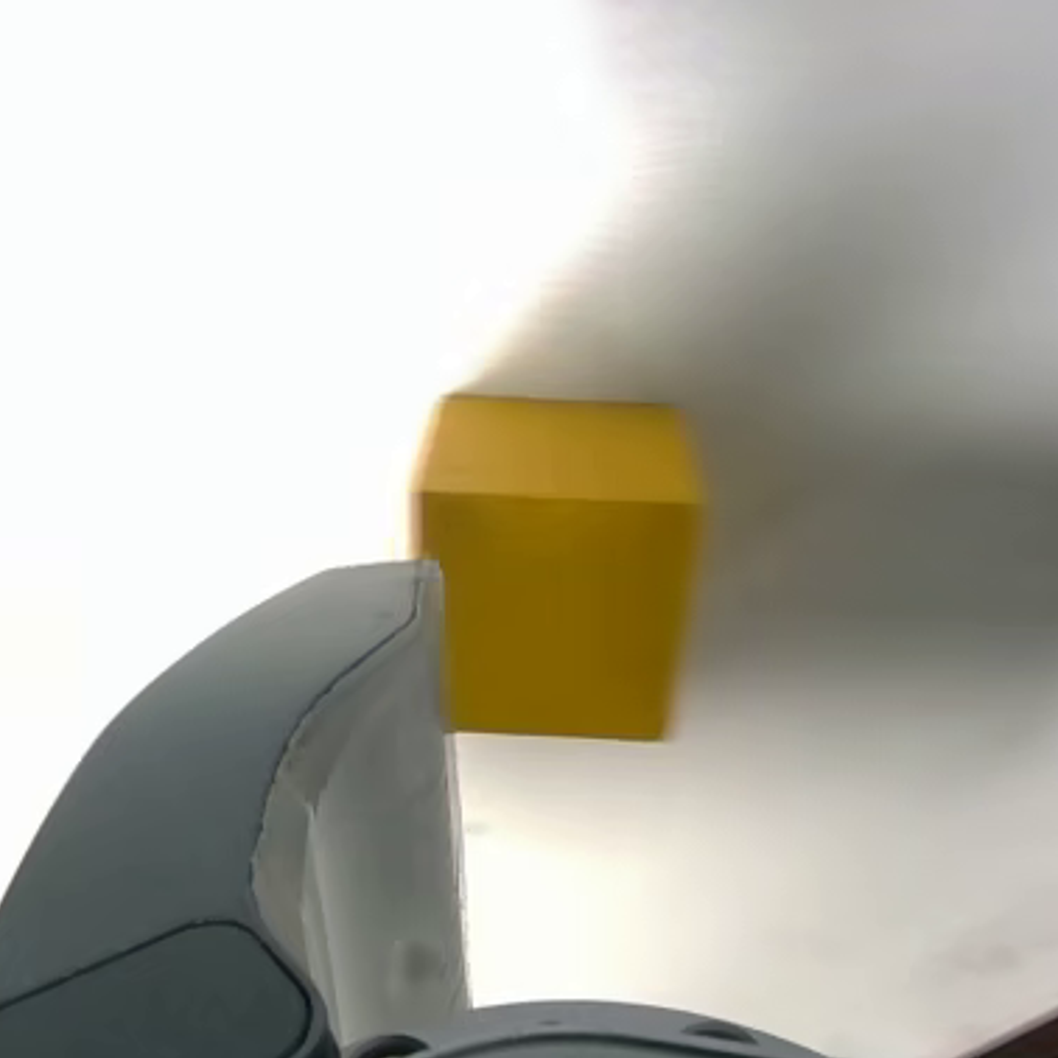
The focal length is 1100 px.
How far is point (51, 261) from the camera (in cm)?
17.4
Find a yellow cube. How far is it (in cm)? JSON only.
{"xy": [561, 569], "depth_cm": 15.3}
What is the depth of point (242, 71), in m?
0.158
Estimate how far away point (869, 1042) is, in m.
0.261
